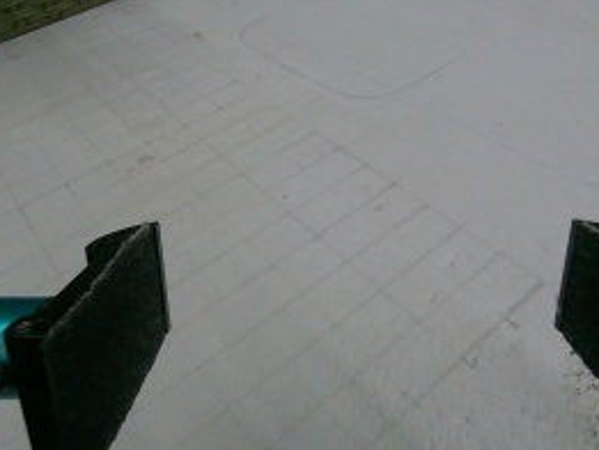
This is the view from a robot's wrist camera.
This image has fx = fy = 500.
What distance separates the spot at pixel 177,196 from the camera? In centimetres, please. Answer: approx. 24.2 centimetres
Depth to the spot at pixel 86,384, please. In centimetres, please. Answer: approx. 6.9 centimetres
Between the spot at pixel 453,113 and the spot at pixel 246,334, what's the distance? In centimetres, please. Answer: approx. 16.5 centimetres
Which is nearer in depth, the spot at pixel 453,113 or the spot at pixel 17,8? Answer: the spot at pixel 453,113
Work out how far the spot at pixel 86,384 is from the spot at pixel 531,104. In centimetres, please. Answer: approx. 26.5 centimetres
The spot at pixel 246,334 — depth? In centimetres, please. Answer: approx. 18.4 centimetres
